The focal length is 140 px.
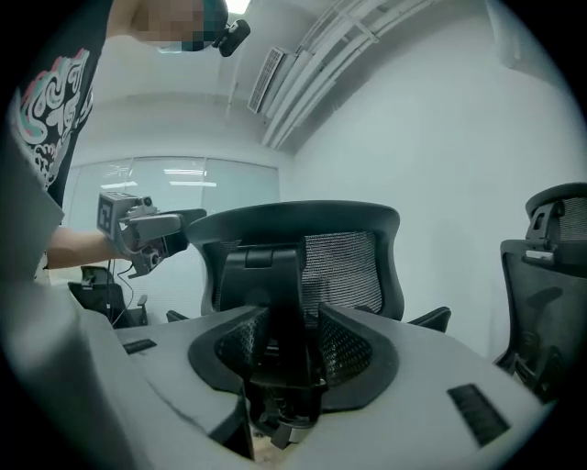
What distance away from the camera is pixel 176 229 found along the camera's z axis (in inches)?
6.65

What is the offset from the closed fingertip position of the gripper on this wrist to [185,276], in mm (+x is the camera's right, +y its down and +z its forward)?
(-1247, 442, 1217)

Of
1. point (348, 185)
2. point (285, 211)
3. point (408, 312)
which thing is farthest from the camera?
point (348, 185)

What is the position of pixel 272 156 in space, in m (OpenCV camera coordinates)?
(-0.340, -1.235, 2.026)

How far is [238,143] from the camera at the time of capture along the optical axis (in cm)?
176.1

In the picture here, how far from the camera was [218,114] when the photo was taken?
62.57 inches

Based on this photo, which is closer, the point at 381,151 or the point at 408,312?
the point at 408,312

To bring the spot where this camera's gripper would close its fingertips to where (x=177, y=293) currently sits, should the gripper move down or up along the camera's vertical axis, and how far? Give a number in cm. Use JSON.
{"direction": "down", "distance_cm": 63.6}

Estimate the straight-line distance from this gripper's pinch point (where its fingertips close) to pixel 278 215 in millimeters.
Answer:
69

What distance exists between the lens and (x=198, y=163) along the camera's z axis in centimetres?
148.7

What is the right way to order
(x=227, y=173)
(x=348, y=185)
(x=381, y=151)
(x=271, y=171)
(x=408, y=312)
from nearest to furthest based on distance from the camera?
1. (x=408, y=312)
2. (x=381, y=151)
3. (x=348, y=185)
4. (x=227, y=173)
5. (x=271, y=171)

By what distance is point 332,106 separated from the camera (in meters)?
1.323

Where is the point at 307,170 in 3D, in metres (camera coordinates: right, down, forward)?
(0.190, -0.894, 1.835)

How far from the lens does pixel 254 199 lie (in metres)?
1.834

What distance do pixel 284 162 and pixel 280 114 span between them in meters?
0.784

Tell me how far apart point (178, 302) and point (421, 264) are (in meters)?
2.324

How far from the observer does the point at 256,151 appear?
1.894 meters

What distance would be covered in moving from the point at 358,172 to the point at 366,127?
0.444m

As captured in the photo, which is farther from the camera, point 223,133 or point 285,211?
point 223,133

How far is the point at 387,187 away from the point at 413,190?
200 mm

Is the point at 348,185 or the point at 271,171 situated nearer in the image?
the point at 348,185

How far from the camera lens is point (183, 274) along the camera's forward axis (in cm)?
131.5

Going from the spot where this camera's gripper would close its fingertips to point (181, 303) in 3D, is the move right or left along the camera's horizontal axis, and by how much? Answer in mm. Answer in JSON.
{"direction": "left", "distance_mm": 1316}

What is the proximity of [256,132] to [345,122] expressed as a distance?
1426mm

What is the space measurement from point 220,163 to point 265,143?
2.548ft

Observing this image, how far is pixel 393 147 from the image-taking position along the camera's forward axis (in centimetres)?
82.4

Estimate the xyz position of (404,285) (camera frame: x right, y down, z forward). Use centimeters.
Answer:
(77.9, 36.6, 78.7)
